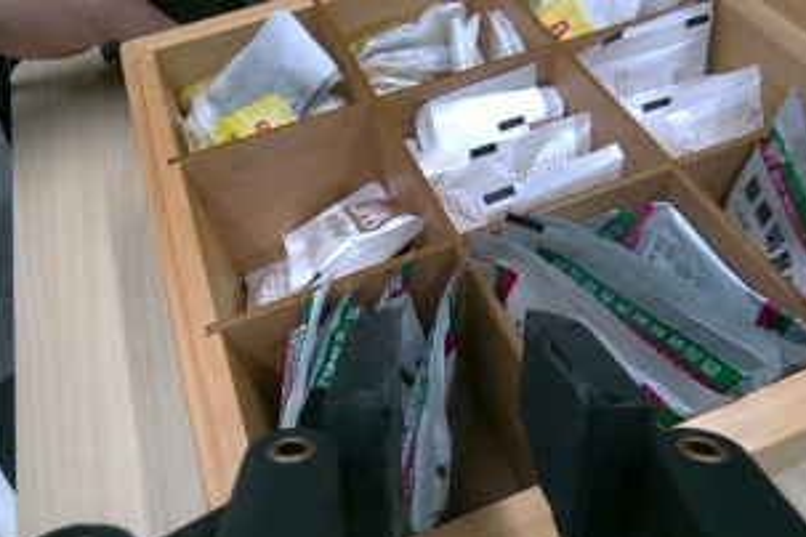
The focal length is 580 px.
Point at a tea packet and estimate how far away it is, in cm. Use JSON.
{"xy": [363, 229], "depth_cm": 18.5}
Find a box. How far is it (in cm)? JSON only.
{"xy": [238, 192], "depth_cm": 20.4}
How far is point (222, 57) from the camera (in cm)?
23.5
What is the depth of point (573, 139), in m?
0.20
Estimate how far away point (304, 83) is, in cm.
21.4
